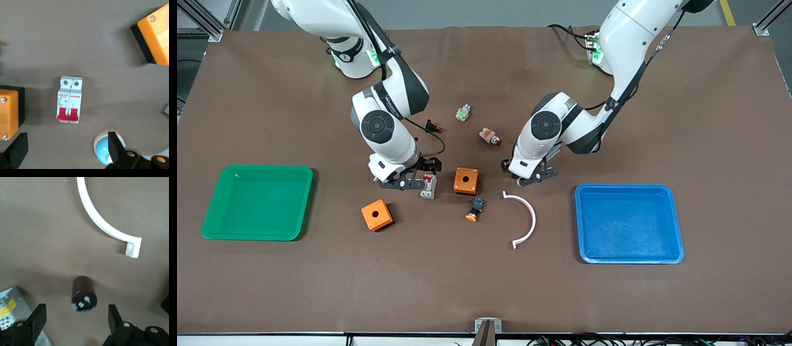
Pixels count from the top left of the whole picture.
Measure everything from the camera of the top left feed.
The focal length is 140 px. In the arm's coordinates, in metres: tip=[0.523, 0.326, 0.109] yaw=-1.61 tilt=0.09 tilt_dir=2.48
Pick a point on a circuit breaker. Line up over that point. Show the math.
Circuit breaker: at (68, 100)
Spot straight below the gripper: (70, 118)
Gap right in the picture: about -0.003 m
Gap up in the picture: about 0.028 m
Picture right, in the arm's axes = (cos(yaw), sin(yaw)) = (cos(-1.61), sin(-1.61)) = (-0.039, -0.999)
Picture up, in the arm's axes = (-sin(yaw), cos(yaw)) = (0.999, -0.039)
Move = gap right * picture right + gap up * picture up = -0.003 * (-0.039, -0.999) + 0.028 * (0.999, -0.039) = (0.028, 0.002) m
New position = tip + move = (0.523, 0.326) + (0.028, 0.002) = (0.551, 0.328) m
Distance to move = sqrt(0.028^2 + 0.002^2) = 0.028 m
Lined up before the move (within 0.02 m)? 0.028 >= 0.02, so no
